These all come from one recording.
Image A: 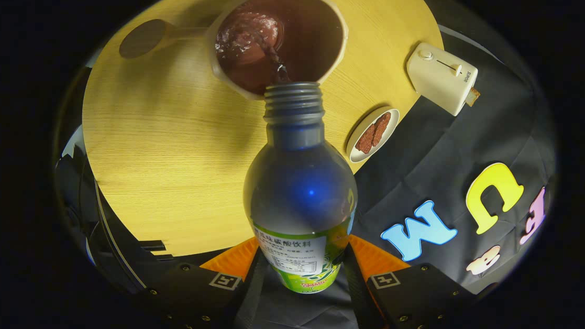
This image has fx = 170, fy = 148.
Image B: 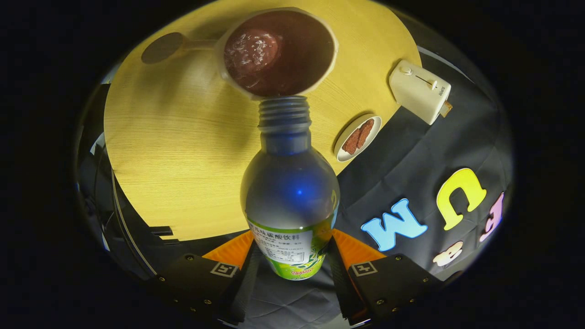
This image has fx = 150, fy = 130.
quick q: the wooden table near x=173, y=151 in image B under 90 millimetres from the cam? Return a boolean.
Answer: False
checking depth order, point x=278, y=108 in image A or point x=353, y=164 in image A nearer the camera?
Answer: Point x=278, y=108 in image A
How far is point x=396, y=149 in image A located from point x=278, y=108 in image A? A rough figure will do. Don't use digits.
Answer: Seven hundred twenty-three millimetres
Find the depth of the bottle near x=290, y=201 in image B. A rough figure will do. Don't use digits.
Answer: Seventy-two millimetres
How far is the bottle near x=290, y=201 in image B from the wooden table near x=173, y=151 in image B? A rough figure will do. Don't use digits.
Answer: Two hundred fifteen millimetres
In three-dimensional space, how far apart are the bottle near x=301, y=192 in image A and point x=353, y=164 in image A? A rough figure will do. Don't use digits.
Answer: Five hundred twenty-four millimetres
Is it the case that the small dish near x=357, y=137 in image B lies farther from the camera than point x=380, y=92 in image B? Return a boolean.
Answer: True
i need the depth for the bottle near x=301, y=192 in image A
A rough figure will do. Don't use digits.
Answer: Seventy-one millimetres
